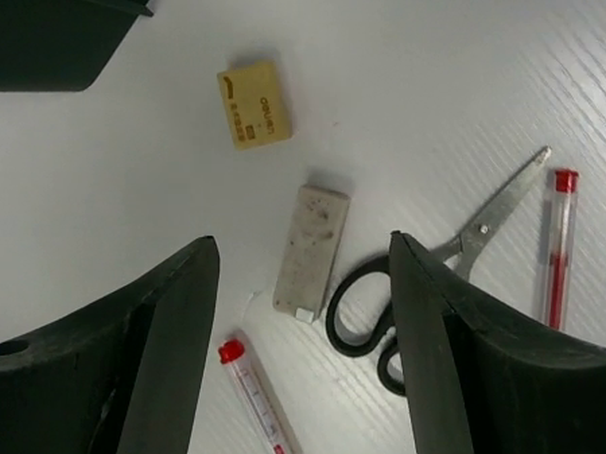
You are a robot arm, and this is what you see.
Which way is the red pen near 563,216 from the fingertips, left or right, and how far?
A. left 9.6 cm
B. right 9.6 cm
B
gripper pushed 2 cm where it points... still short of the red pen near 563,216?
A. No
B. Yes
B
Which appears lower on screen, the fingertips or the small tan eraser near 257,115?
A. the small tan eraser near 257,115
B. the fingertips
B
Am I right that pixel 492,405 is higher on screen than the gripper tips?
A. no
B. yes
A
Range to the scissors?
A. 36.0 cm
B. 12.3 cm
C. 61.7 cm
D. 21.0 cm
D
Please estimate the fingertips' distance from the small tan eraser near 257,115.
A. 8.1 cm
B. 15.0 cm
A
